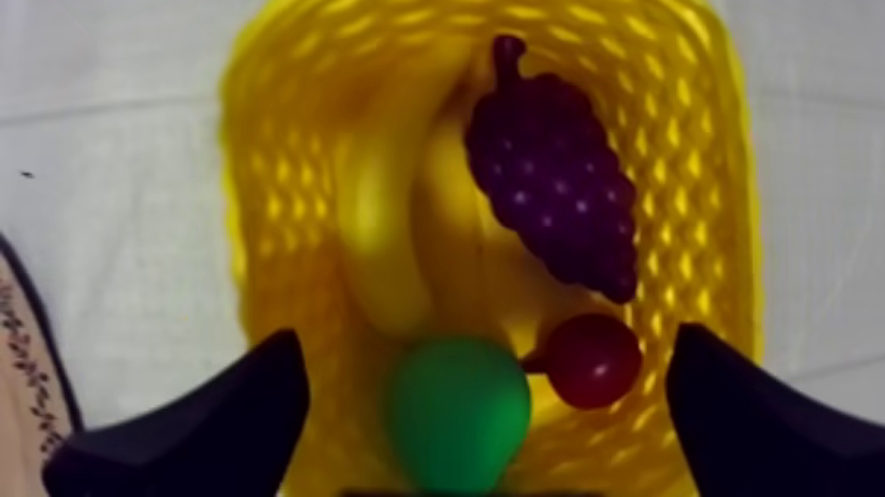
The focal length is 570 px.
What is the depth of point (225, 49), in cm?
25.2
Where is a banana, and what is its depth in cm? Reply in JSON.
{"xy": [385, 225], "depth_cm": 23.1}
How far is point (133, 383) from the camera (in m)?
0.24
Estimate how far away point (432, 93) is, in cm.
24.3
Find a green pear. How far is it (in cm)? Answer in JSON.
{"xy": [456, 412], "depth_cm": 21.3}
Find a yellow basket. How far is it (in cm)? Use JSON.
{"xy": [280, 137], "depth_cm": 18.3}
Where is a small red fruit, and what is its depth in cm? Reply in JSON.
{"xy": [596, 359], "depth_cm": 24.4}
